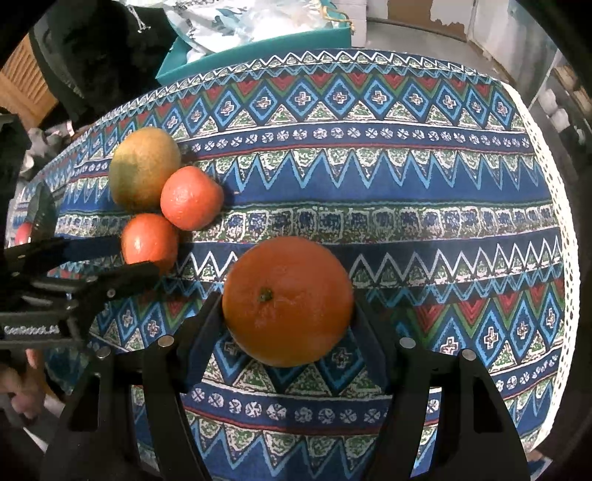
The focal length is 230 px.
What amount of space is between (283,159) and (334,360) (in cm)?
15.0

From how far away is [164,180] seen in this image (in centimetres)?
14.6

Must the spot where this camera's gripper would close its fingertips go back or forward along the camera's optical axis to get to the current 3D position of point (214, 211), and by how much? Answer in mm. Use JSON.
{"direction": "forward", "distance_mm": 21}

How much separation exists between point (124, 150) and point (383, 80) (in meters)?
0.232

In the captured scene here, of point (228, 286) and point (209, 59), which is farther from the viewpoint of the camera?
point (209, 59)

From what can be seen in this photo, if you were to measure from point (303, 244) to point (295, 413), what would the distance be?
106mm

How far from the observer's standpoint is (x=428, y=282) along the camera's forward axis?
125 millimetres

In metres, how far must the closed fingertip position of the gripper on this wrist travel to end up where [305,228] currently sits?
0.053

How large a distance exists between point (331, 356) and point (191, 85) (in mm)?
291

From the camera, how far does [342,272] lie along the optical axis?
10.2 cm

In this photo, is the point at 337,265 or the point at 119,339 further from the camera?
the point at 119,339

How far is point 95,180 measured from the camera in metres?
0.205

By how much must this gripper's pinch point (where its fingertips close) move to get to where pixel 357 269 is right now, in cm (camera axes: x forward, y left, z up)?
(1.1, -4.4, 1.7)

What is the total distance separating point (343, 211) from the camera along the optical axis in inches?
6.04

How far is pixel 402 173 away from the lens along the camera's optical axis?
0.150 meters

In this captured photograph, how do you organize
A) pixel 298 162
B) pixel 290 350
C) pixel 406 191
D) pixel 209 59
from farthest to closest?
pixel 209 59 → pixel 298 162 → pixel 406 191 → pixel 290 350

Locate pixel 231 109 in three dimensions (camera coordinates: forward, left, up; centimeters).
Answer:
(19.2, 5.4, 12.6)

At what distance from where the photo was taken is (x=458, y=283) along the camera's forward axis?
0.118 meters

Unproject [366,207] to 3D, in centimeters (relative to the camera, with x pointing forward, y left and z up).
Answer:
(15.1, -5.5, 2.3)

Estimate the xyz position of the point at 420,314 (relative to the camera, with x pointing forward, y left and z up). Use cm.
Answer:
(12.1, -8.5, -4.7)

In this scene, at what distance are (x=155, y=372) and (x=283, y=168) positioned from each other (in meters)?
0.157

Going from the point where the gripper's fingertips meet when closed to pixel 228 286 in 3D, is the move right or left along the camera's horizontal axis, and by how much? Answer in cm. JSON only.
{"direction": "left", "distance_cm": 2.8}

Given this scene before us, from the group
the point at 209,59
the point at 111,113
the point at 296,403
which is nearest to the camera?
the point at 296,403

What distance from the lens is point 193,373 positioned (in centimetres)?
6.7

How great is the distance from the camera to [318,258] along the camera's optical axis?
100mm

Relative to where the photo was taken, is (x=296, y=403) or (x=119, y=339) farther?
(x=119, y=339)

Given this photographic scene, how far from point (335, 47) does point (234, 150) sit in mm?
280
